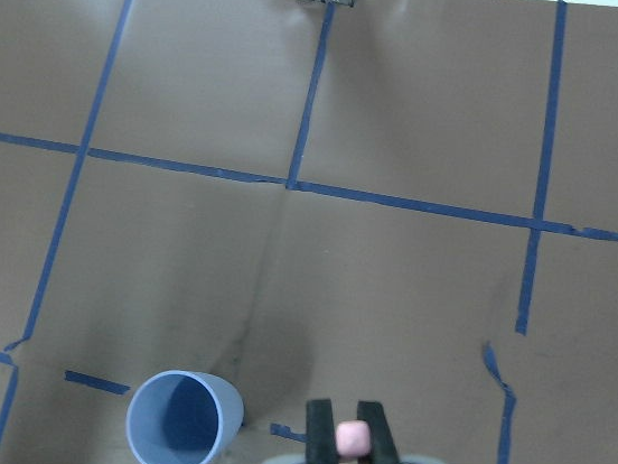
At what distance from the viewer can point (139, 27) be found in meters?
0.610

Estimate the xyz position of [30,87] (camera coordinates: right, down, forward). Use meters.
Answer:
(-0.330, -0.171, 0.617)

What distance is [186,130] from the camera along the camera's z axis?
57.0 cm

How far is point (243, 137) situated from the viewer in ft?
1.827

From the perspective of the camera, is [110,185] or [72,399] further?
[110,185]

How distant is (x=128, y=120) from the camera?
0.585m

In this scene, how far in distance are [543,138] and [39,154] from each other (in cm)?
54.4

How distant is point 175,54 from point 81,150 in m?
0.152

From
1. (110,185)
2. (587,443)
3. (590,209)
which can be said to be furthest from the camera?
(110,185)

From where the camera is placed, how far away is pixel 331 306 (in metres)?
0.502

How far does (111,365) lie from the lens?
0.526m

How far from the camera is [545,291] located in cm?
47.2

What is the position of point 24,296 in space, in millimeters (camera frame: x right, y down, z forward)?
(-309, 70, 560)

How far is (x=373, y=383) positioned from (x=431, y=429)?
0.065 metres

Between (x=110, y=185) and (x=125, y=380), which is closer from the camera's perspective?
(x=125, y=380)

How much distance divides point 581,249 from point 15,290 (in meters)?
0.581

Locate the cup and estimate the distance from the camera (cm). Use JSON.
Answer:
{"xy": [178, 424], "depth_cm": 47.1}

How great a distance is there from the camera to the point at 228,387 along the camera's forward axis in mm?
464
